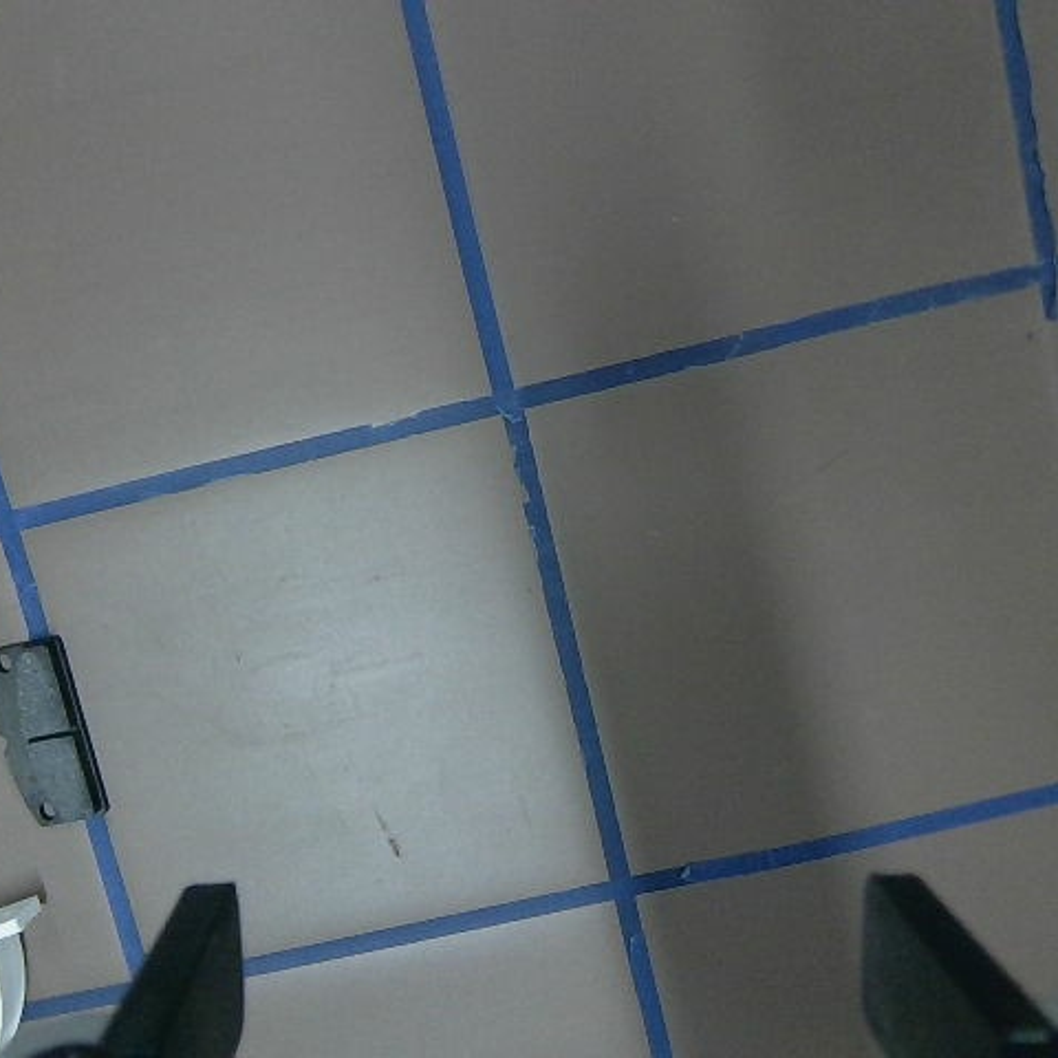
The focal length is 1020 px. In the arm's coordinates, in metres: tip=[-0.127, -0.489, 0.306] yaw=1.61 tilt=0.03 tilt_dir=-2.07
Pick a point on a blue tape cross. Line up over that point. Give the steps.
Blue tape cross: pixel (3, 530)
Spot straight below the gripper: (516, 590)
Gap right in the image ≈ -0.238 m
Gap up in the image ≈ 0.033 m
Image right, in the arm's axes = (cos(yaw), sin(yaw)) = (cos(1.61), sin(1.61)) = (-0.039, 0.999)
Image up, in the arm's axes = (-sin(yaw), cos(yaw)) = (-0.999, -0.039)
Move = gap right * image right + gap up * image up = -0.238 * (-0.039, 0.999) + 0.033 * (-0.999, -0.039) = (-0.024, -0.239) m
Goal = tip + move = (-0.127, -0.489) + (-0.024, -0.239) = (-0.151, -0.728) m
Distance to move = sqrt((-0.024)^2 + (-0.239)^2) = 0.240 m
Lined up already (within 0.02 m)? 0.240 >= 0.02, so no
